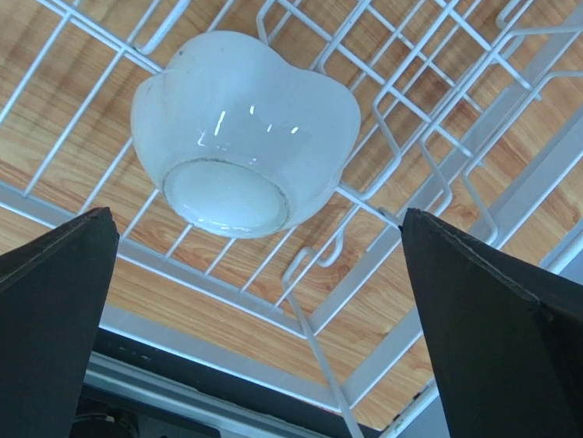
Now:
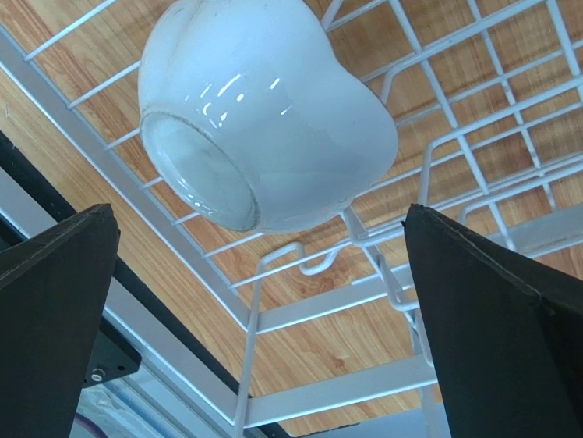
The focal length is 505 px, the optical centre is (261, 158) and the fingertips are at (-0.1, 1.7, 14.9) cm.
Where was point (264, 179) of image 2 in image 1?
[281, 173]
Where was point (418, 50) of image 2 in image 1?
[330, 39]
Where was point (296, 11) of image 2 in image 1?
[248, 42]
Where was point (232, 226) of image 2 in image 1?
[268, 230]
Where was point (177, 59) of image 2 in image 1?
[172, 119]
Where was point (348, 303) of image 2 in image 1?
[366, 276]
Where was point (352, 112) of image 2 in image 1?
[318, 98]
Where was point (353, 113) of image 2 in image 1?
[319, 99]
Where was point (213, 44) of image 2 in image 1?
[197, 95]
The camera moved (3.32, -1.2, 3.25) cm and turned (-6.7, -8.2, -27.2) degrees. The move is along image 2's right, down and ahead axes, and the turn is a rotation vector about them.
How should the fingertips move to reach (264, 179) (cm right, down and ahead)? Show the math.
Match in image 1: (281, 173)
Lens distortion: small
Corrected for the turn = (281, 173) rotated by (6.7, 8.2, 27.2) degrees = (356, 140)
Shift in x = 356 - 264 = 92 px
Pixels from centre = 356 - 261 = 95 px
Depth = (focal length · move right - pixels from centre · move ahead) / shift = (505 · 3.32 - 95 · 3.25) / 92 = (1676.6 - 308.75) / 92 = 1367.85 / 92 = 14.9 cm
Right of the camera = (x - centre x) · depth / focal length = (264 - 261) · 14.9 / 505 = 0.1 cm
Down from the camera = (y - centre y) · depth / focal length = (179 - 158) · 14.9 / 505 = 0.6 cm
From the fingertips = (right, down, depth) - fingertips = (0.1, 0.6, 14.9) - (-0.1, 1.7, 14.9) = (0.2, -1.1, 0.0) cm
If I closed now, would that point be between the fingertips? maybe
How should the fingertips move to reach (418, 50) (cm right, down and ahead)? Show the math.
Match in image 1: (330, 39)
Lens distortion: small
Corrected for the turn = (330, 39) rotated by (6.7, 8.2, 27.2) degrees = (472, 37)
Shift in x = 472 - 418 = 54 px
Pixels from centre = 472 - 261 = 211 px
Depth = (focal length · move right - pixels from centre · move ahead) / shift = (505 · 3.32 - 211 · 3.25) / 54 = (1676.6 - 685.75) / 54 = 990.85 / 54 = 18.3 cm
Right of the camera = (x - centre x) · depth / focal length = (418 - 261) · 18.3 / 505 = 5.7 cm
Down from the camera = (y - centre y) · depth / focal length = (50 - 158) · 18.3 / 505 = -3.9 cm
From the fingertips = (right, down, depth) - fingertips = (5.7, -3.9, 18.3) - (-0.1, 1.7, 14.9) = (5.8, -5.6, 3.4) cm
If I closed now, would that point be between the fingertips? no
